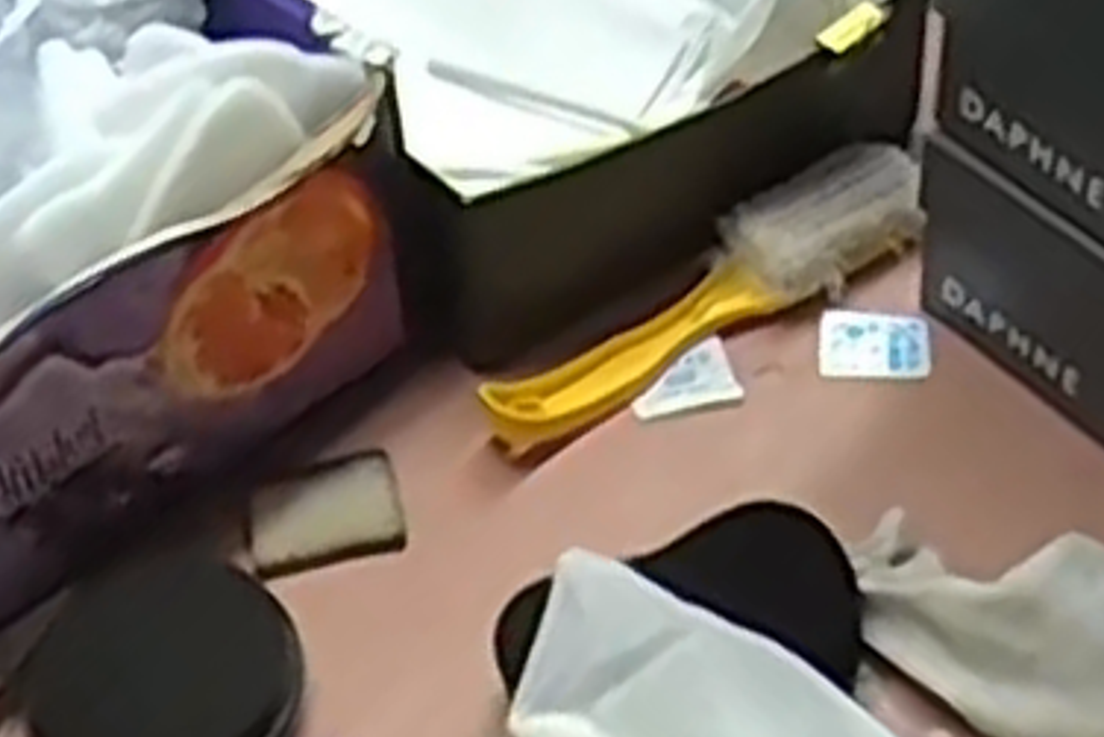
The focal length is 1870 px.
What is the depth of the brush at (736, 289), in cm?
78.5
